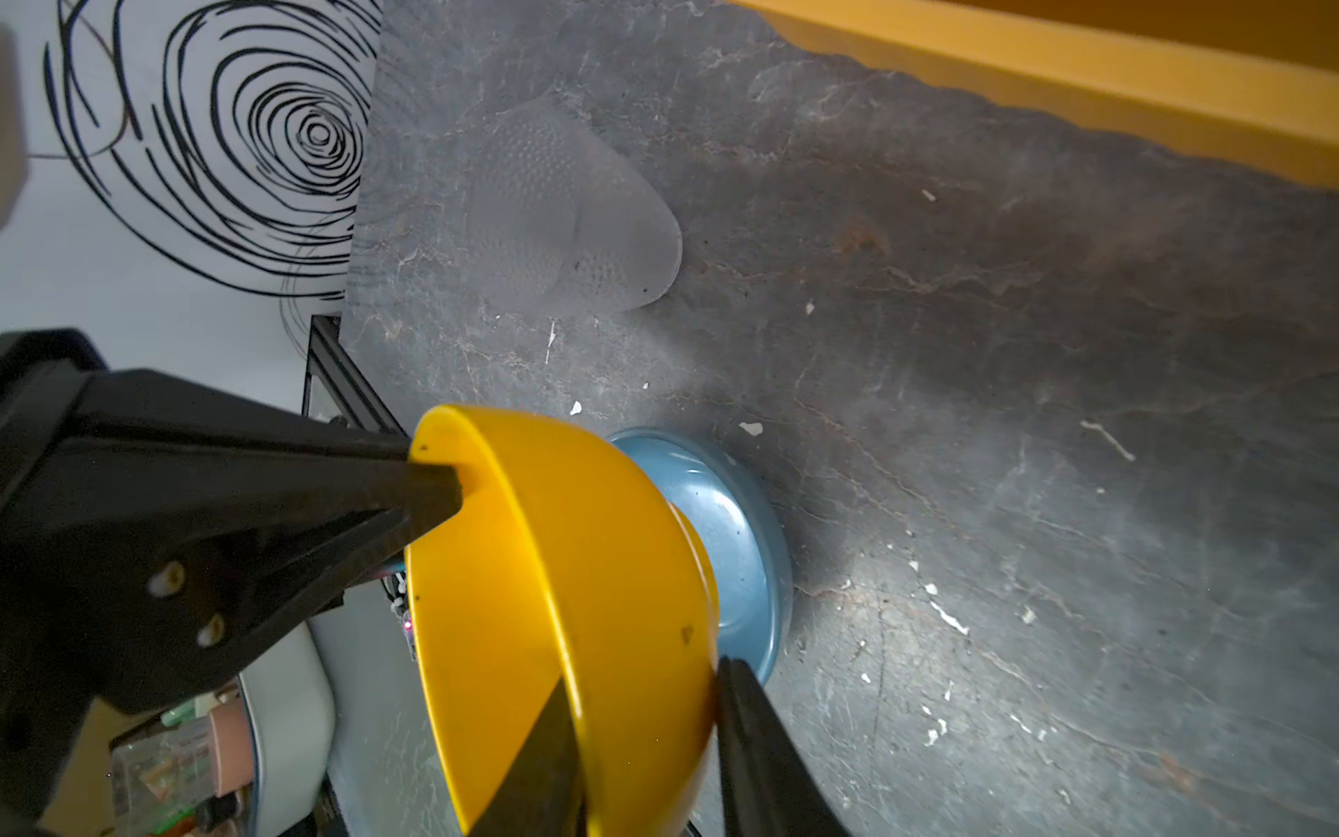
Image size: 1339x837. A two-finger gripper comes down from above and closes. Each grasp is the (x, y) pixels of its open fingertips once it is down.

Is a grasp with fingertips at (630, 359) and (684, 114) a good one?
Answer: No

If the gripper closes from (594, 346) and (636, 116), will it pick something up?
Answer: Yes

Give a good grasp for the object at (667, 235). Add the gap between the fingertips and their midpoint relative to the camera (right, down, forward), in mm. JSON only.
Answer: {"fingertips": [[550, 337], [598, 112]], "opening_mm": 90, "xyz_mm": [-36, -75, 205]}

